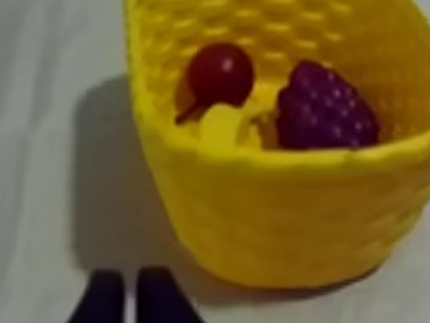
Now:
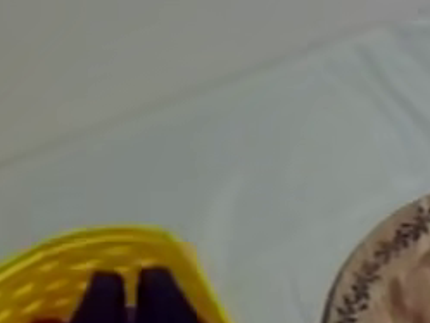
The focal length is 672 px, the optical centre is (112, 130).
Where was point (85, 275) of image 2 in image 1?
[277, 13]
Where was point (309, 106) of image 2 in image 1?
out of view
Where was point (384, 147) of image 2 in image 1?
out of view
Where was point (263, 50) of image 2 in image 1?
out of view
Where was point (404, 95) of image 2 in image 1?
out of view
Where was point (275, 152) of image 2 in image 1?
out of view
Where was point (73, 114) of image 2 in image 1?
out of view
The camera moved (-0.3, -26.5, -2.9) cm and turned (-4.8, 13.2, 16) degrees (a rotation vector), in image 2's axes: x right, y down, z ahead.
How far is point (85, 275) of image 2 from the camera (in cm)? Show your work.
In image 1: (277, 13)
Lens distortion: too large to triangulate
Depth ≈ 52.2 cm
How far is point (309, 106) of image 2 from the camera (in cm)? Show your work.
In image 1: out of view, so can't triangulate
Depth ≈ 71.0 cm
